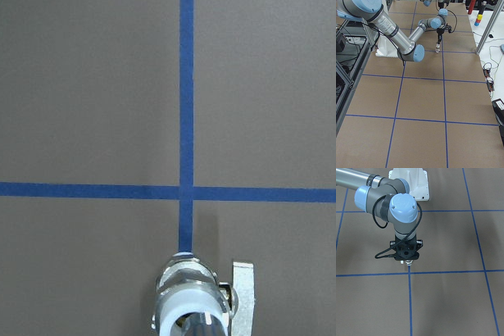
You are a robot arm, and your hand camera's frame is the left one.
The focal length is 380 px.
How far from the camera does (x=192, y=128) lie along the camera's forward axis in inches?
10.80

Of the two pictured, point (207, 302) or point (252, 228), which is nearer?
point (207, 302)

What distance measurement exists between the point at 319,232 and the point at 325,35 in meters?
0.143

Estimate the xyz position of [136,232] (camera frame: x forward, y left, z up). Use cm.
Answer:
(27.8, 2.3, -4.7)

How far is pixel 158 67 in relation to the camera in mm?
274

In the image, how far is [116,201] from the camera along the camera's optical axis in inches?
10.92

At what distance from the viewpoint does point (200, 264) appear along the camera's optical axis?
246 mm

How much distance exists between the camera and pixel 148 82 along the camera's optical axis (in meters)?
0.274

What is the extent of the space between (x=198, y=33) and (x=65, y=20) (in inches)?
3.84

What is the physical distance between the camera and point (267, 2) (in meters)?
0.270

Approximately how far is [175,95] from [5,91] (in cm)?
12.4

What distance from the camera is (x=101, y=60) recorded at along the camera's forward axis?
27.5 centimetres

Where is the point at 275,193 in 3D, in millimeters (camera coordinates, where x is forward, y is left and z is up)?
(274, -78, -19)

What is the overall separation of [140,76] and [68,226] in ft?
0.399

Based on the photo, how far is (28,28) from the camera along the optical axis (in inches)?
10.85

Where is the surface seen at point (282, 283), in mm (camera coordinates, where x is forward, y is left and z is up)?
(276, -83, -84)

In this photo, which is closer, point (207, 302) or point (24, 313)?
point (207, 302)

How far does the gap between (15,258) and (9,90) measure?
0.405ft

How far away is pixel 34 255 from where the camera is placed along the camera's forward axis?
28.0 cm

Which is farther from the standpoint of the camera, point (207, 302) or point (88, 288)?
point (88, 288)

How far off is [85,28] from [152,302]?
206mm
